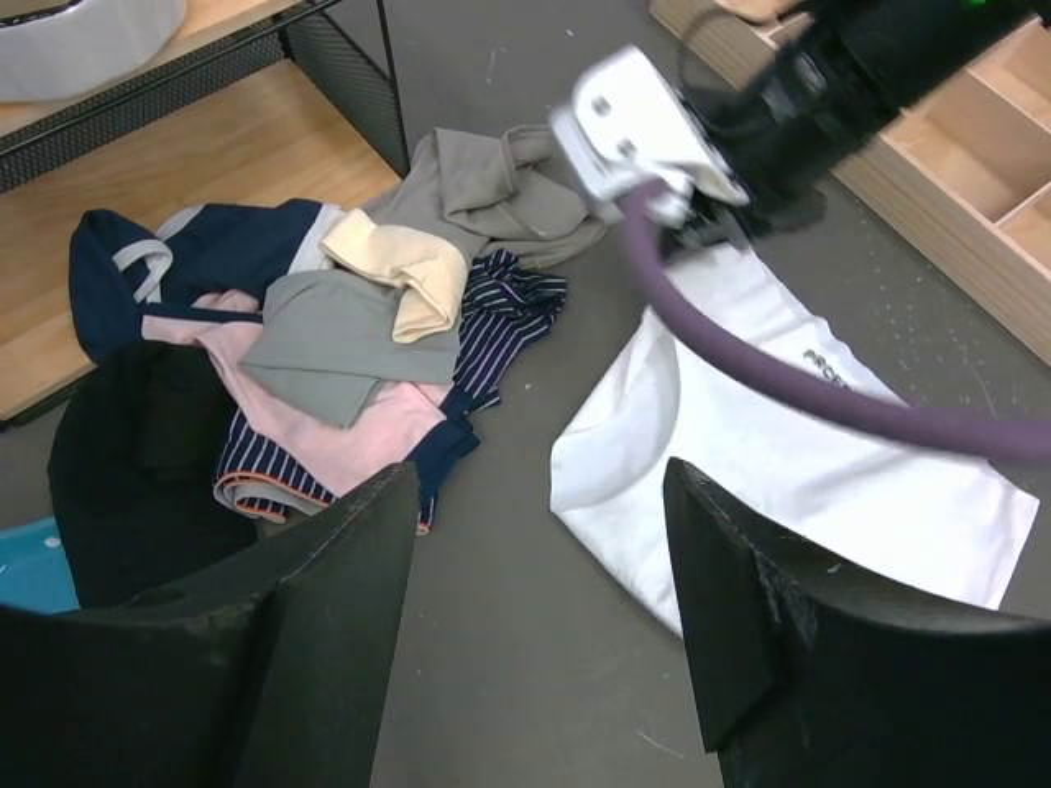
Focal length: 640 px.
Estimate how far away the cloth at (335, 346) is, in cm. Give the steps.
Real span ≈ 10.4 cm
Endpoints: (265, 319), (431, 384)
Apparent span = √((431 - 265)² + (384 - 319)²) = 178 px
Distance = focal length × real span / apparent span = 640 × 10.4 / 178 = 37.4 cm
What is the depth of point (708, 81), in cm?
53.0
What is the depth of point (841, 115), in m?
0.254
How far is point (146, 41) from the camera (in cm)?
26.6
